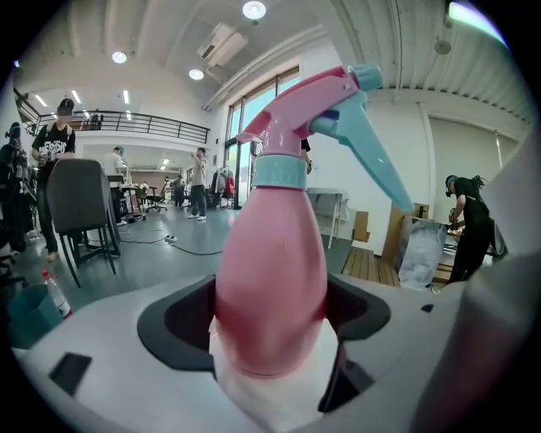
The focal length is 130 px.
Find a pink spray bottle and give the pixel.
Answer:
[273,262]

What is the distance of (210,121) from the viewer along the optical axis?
478.6cm

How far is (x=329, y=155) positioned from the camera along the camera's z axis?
2.05m

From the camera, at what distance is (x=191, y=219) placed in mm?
2640

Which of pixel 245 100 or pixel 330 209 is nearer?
pixel 330 209

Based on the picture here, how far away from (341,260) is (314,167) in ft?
5.74

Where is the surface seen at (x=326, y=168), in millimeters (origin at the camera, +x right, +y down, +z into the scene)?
(1061, -843, 2120)

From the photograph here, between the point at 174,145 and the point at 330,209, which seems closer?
the point at 330,209

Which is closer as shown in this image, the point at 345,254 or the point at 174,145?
the point at 345,254

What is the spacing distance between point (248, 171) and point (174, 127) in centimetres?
371.6

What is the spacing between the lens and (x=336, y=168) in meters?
2.01

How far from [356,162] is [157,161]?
765.8cm

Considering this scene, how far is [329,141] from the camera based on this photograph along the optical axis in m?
2.00

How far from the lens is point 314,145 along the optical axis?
2.20 meters

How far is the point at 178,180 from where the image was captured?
16.322 feet

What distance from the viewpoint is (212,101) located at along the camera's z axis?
4.05 meters

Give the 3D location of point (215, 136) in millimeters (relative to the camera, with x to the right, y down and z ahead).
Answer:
(-2151, -3240, 4555)

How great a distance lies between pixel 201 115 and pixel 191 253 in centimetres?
616.0
